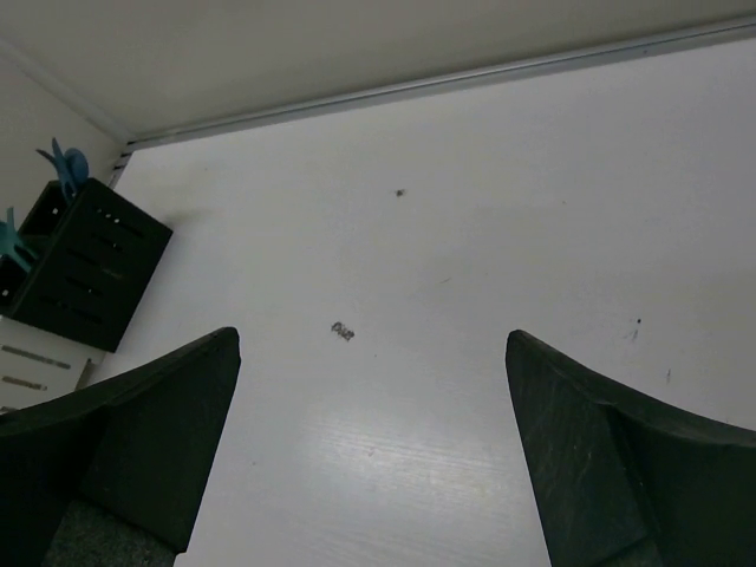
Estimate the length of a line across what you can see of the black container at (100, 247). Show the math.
True span ≈ 18.6 cm
Opposite edges: (46, 329), (113, 191)
Span in the image = √((113 − 46)² + (329 − 191)²) = 153 px
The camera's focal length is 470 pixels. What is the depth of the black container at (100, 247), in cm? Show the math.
Distance from the camera = focal length × true span ÷ span in the image = 470 × 18.6 ÷ 153 = 57.1 cm
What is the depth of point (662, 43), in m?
0.47
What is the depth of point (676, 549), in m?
0.07
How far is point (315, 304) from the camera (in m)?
0.50
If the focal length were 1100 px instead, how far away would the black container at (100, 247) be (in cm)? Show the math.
Distance from the camera = focal length × true span ÷ span in the image = 1100 × 18.6 ÷ 153 = 133.7 cm
